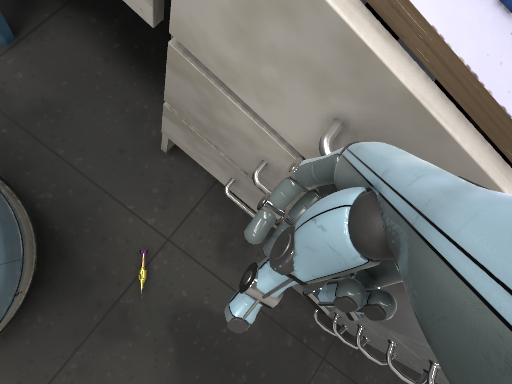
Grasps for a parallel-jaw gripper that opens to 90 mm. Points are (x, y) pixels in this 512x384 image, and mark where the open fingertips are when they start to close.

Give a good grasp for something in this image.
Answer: [[133, 273], [150, 273]]

